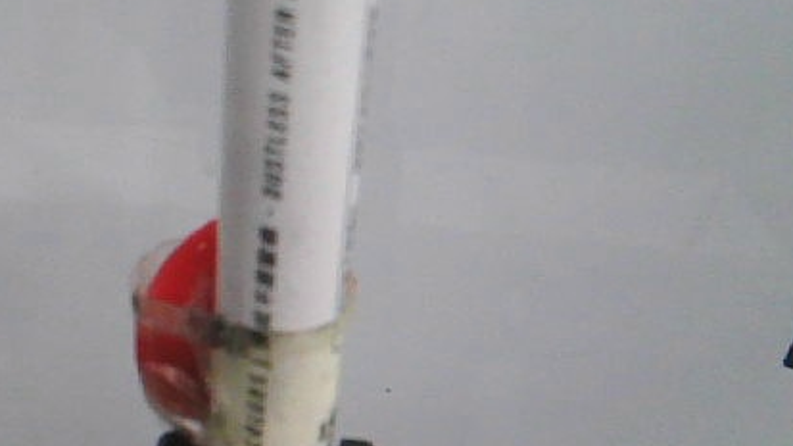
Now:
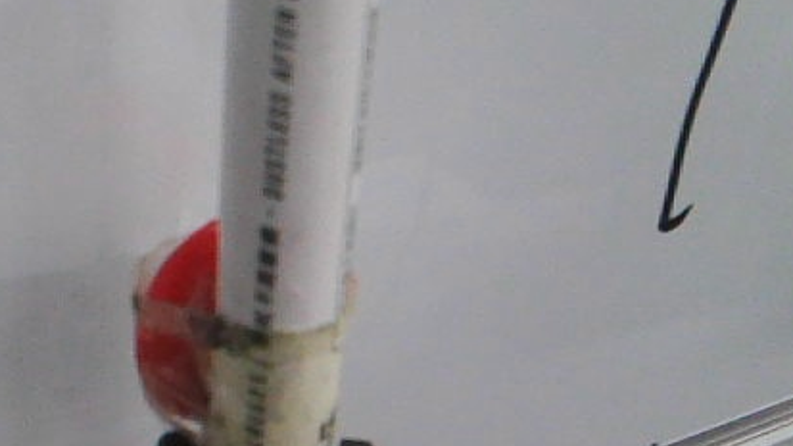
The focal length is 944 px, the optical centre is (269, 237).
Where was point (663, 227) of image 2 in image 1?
[789, 363]
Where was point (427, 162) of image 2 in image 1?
[530, 263]
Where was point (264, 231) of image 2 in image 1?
moved
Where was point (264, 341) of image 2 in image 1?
moved
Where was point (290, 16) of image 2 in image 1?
moved
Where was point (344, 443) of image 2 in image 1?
on the gripper
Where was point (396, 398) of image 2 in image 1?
[478, 440]
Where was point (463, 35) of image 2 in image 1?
[579, 169]
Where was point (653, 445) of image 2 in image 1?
out of view
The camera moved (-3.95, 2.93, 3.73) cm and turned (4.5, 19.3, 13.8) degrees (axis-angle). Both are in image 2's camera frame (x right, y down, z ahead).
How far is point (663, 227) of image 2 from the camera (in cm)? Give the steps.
Same point in image 1: (789, 363)
Lens distortion: small
Without the rotation = (789, 363) rotated by (-4.5, -19.3, -13.8) degrees = (454, 341)
Disparity in x = 454 - 663 = -209 px
Pixels from centre = 454 - 269 = 185 px
Depth = (focal length * move right - pixels from centre * move ahead) / disparity = (944 * (-3.95) - 185 * 3.73) / (-209) = (-3728.8 - 690.05) / (-209) = -4418.85 / (-209) = 21.1 cm
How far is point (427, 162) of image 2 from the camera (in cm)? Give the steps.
Same point in image 1: (530, 263)
Lens distortion: small
Without the rotation = (530, 263) rotated by (-4.5, -19.3, -13.8) degrees = (216, 312)
Disparity in x = 216 - 427 = -211 px
Pixels from centre = 216 - 269 = -53 px
Depth = (focal length * move right - pixels from centre * move ahead) / disparity = (944 * (-3.95) - (-53) * 3.73) / (-211) = (-3728.8 - (-197.69)) / (-211) = -3531.11 / (-211) = 16.7 cm
